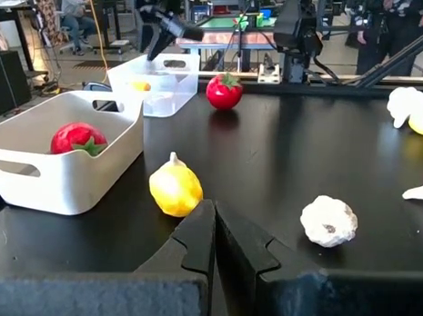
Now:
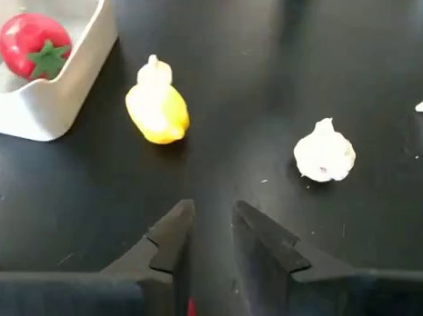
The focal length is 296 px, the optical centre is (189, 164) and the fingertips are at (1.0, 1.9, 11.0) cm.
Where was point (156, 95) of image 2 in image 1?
[175, 173]
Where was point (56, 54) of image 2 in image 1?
[95, 150]
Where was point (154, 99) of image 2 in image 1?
[173, 175]
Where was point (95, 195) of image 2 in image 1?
[110, 257]
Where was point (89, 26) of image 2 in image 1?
[123, 133]
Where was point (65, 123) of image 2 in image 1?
[92, 199]
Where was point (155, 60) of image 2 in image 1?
[175, 157]
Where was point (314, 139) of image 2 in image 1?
[316, 205]
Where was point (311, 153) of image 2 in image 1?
[316, 216]
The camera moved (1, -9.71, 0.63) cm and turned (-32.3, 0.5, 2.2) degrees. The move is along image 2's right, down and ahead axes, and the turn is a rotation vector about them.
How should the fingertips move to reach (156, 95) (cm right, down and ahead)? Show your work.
Match in image 1: (175, 173)
Lens distortion: small
Corrected for the turn = (175, 173) rotated by (32.3, -0.5, -2.2) degrees = (167, -10)
Parallax in y = -10 - 95 = -105 px
Pixels from centre = -10 - 164 = -174 px
Depth = (focal length × move down - pixels from centre × move ahead) / parallax = (296 × (-9.71) - (-174) × 0.63) / (-105) = (-2874.16 - (-109.62)) / (-105) = -2764.54 / (-105) = 26.3 cm
Right of the camera = (x - centre x) × depth / focal length = (156 - 189) × 26.3 / 296 = -2.9 cm
Down from the camera = (y - centre y) × depth / focal length = (95 - 164) × 26.3 / 296 = -6.1 cm
From the fingertips = (right, down, depth) - fingertips = (-2.9, -6.1, 26.3) - (1.0, 1.9, 11.0) = (-3.9, -8.0, 15.3) cm
Between the fingers? no
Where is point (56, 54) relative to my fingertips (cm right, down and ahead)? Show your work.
Match in image 1: (95, 150)
Lens distortion: small
Corrected for the turn = (95, 150) rotated by (32.3, -0.5, -2.2) degrees = (67, -39)
Parallax in y = -39 - 54 = -93 px
Pixels from centre = -39 - 164 = -203 px
Depth = (focal length × move down - pixels from centre × move ahead) / parallax = (296 × (-9.71) - (-203) × 0.63) / (-93) = (-2874.16 - (-127.89)) / (-93) = -2746.27 / (-93) = 29.5 cm
Right of the camera = (x - centre x) × depth / focal length = (56 - 189) × 29.5 / 296 = -13.3 cm
Down from the camera = (y - centre y) × depth / focal length = (54 - 164) × 29.5 / 296 = -11.0 cm
From the fingertips = (right, down, depth) - fingertips = (-13.3, -11.0, 29.5) - (1.0, 1.9, 11.0) = (-14.3, -12.9, 18.5) cm
Between the fingers? no
